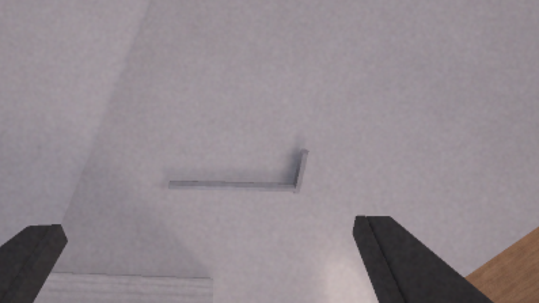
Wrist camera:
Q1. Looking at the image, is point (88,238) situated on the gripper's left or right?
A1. I'm going with left.

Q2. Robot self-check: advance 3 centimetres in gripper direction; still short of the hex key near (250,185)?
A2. Yes.

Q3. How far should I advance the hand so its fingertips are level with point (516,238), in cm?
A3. About 6.6 centimetres, forward only.

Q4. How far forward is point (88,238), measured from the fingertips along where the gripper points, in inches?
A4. Still 2.2 inches.

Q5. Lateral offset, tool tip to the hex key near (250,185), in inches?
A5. My estimate is 0.5 inches right.

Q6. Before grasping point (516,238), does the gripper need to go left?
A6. No.

